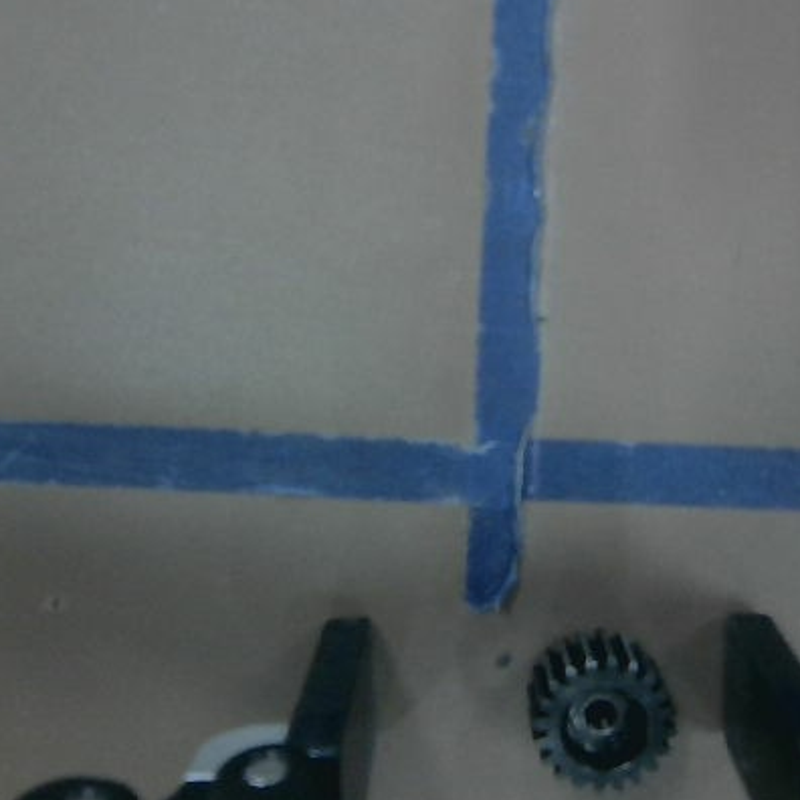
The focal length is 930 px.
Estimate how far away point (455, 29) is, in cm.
15.9
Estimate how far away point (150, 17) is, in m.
0.157
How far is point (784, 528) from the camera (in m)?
0.169
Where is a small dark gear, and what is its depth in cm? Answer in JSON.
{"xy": [596, 691], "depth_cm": 16.1}
